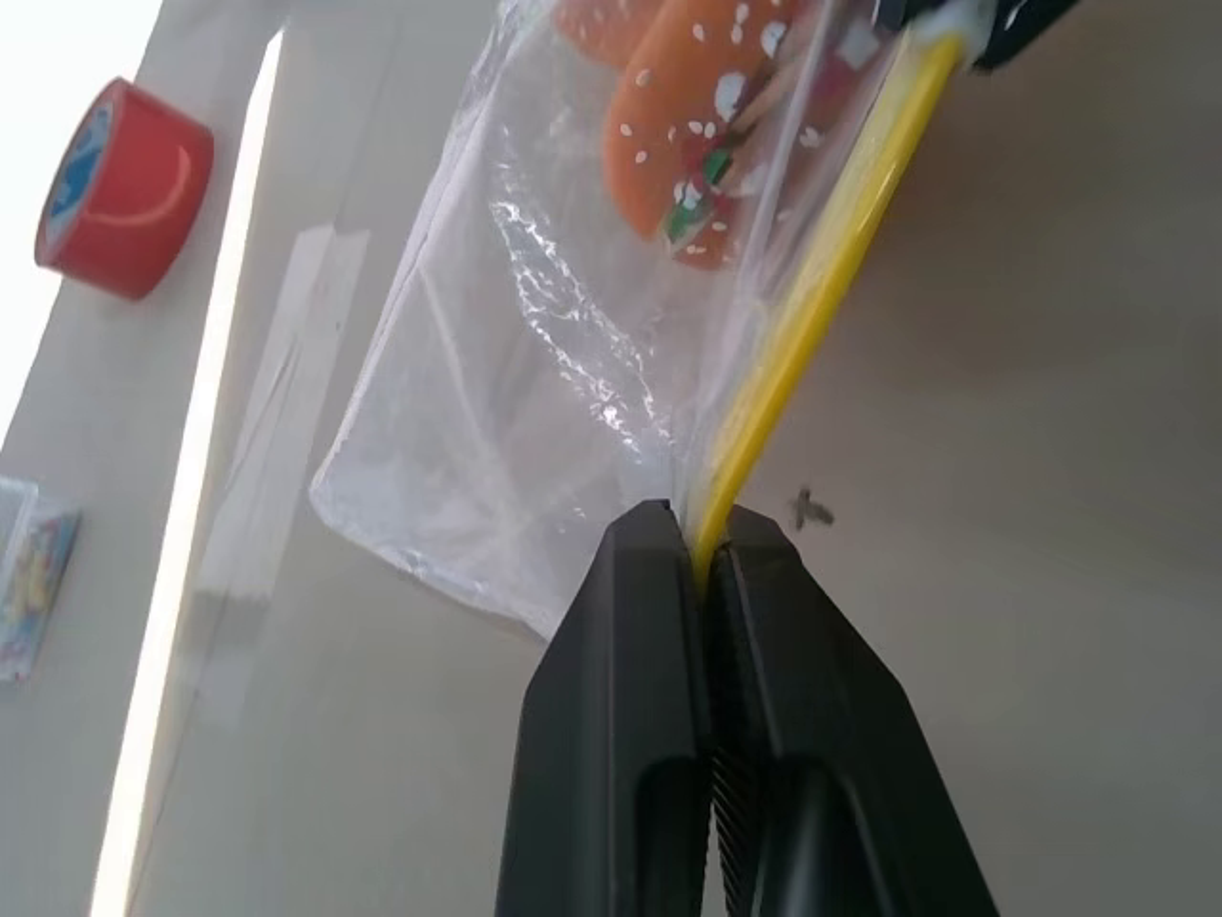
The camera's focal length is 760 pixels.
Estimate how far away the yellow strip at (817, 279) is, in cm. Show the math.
Real size ~ 5.3 cm
Opposite edges: (689, 543), (935, 40)
Apparent size = sqrt((935 - 689)**2 + (543 - 40)**2) = 560 px
Distance = focal length * real size / apparent size = 760 * 5.3 / 560 = 7.2 cm
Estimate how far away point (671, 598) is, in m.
0.070
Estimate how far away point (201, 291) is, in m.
0.374
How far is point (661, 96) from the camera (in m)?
0.134
